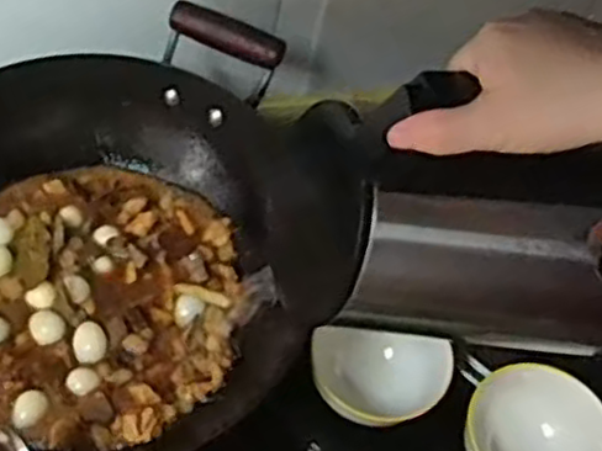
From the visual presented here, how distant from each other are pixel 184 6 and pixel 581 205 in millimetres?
354

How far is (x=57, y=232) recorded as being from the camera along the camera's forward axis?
0.677m

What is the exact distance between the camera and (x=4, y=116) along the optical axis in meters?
0.641

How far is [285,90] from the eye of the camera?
2.708ft

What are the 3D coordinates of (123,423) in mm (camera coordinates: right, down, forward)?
(-126, 141, 595)

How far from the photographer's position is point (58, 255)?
2.184 feet

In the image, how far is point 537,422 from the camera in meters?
0.721

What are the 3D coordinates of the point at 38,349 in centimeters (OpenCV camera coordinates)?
(-19.6, 9.2, 62.2)

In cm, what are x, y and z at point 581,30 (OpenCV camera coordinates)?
(12.4, -8.7, 41.7)

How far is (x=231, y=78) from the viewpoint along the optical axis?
818 millimetres

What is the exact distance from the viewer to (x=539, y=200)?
20.44 inches

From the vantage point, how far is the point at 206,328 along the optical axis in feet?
2.148

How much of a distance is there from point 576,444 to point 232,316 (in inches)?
11.66

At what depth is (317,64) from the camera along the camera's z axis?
80.6 centimetres

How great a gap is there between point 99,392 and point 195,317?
0.316ft

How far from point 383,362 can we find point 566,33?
38.4 cm
